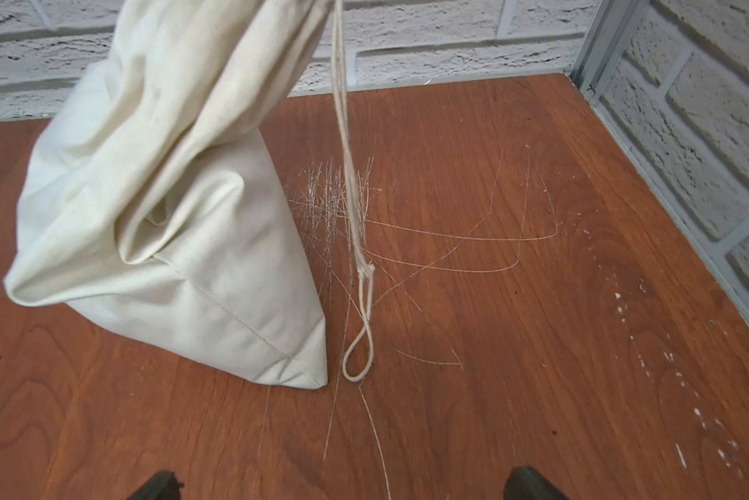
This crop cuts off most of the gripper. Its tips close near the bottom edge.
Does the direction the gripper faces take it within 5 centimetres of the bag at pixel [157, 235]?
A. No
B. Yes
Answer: A
